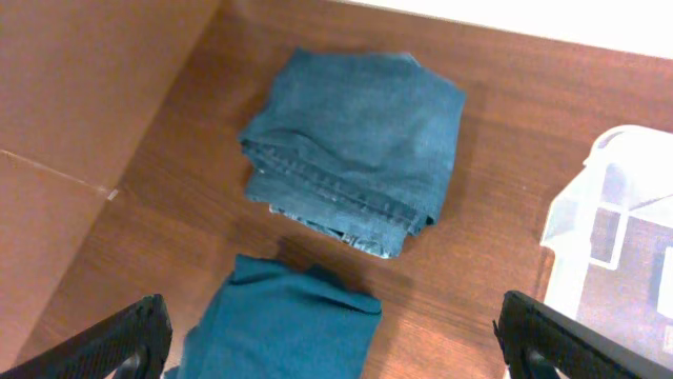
Camera-to-spot at pixel [320, 263] range?
About 434 millimeters.
Find which of the spot at pixel [39, 278] and the spot at pixel [303, 291] lies farther from the camera.
the spot at pixel [39, 278]
Answer this for the image: the spot at pixel [468, 317] closer to the camera than the spot at pixel [388, 50]?
yes
How far is it from the spot at pixel [39, 278] over to the spot at pixel [468, 317]?
I'd say 562 millimeters.
